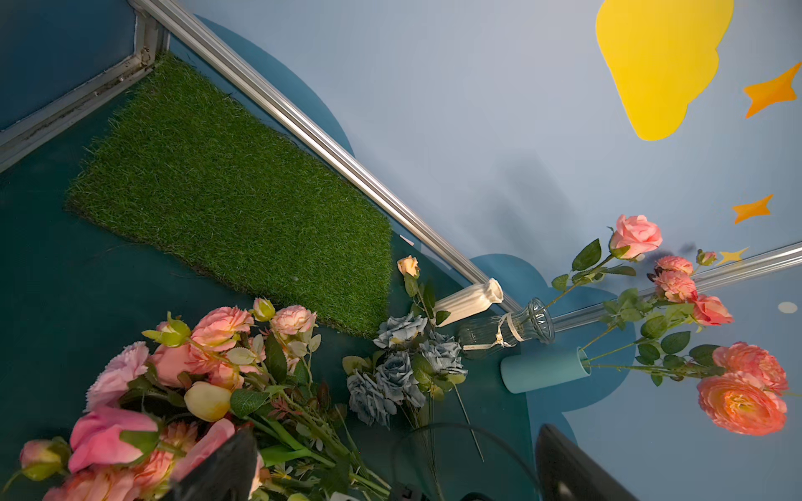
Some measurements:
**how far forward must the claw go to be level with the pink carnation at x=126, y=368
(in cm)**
10.0

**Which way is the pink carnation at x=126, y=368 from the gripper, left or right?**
left

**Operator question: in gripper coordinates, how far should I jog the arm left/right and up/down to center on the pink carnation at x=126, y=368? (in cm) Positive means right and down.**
[-20.9, 7.3]

